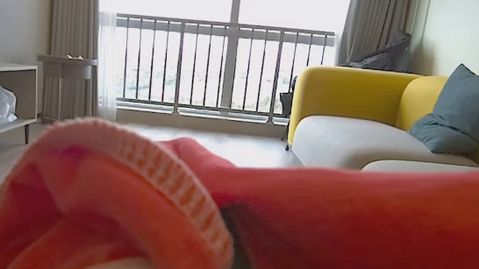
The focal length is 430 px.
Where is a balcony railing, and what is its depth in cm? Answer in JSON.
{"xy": [216, 67], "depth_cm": 370.0}
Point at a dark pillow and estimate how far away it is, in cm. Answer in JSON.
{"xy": [469, 106], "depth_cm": 164.3}
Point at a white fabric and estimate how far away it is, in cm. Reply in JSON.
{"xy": [337, 141], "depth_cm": 188.9}
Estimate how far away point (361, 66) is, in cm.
314.4
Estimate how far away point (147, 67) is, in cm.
378.2
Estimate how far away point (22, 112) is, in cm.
260.2
